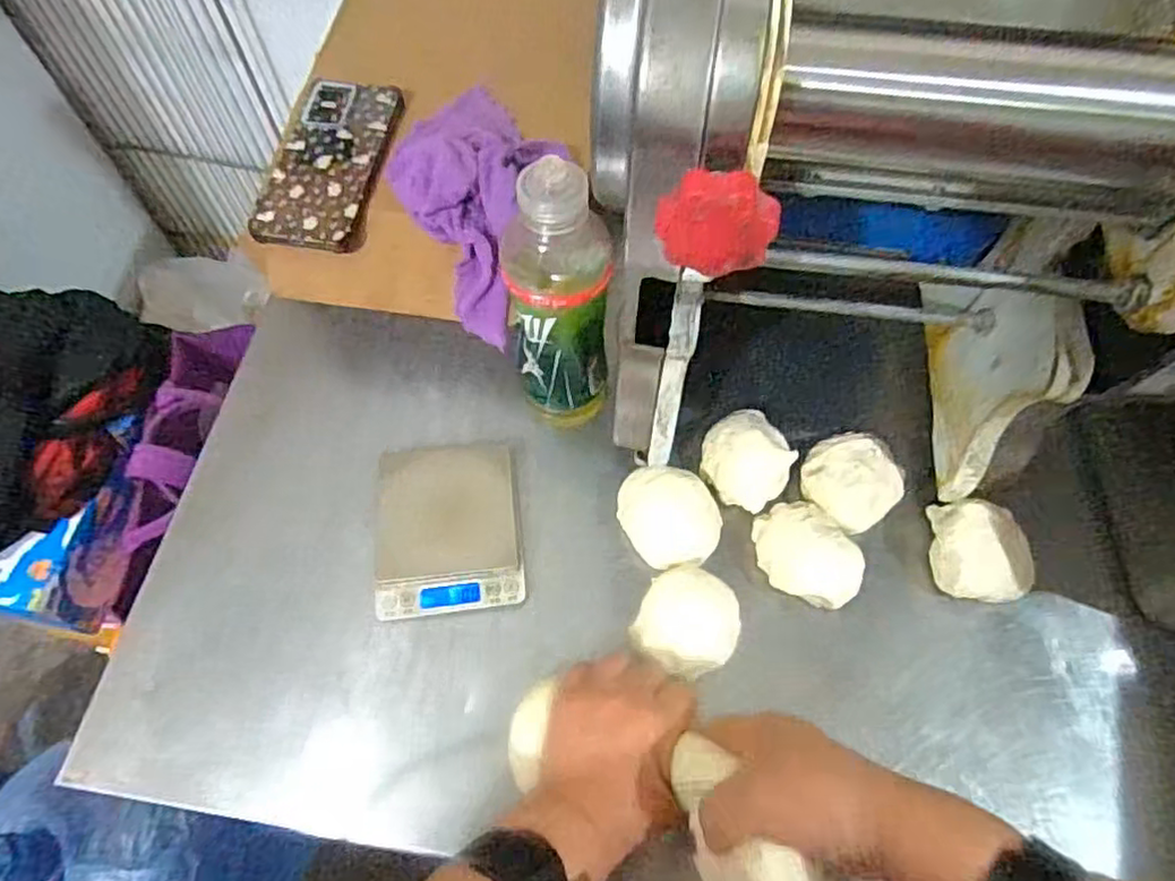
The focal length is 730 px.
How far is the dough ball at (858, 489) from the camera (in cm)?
54.7
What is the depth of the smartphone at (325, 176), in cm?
58.4
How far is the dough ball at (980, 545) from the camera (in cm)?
51.6
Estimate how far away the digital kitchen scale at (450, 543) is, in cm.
53.3
